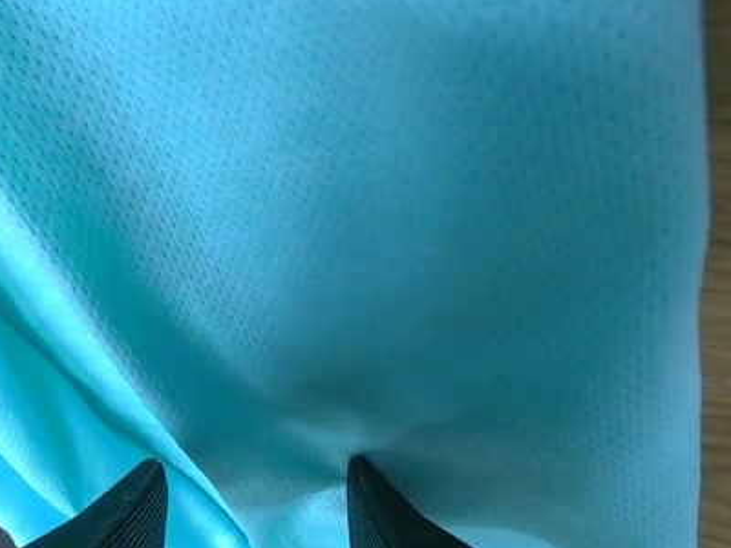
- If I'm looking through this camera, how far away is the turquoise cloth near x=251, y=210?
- 100 mm
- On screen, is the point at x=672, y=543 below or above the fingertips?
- below
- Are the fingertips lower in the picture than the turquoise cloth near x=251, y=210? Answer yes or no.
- yes
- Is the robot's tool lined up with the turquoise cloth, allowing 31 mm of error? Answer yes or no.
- no
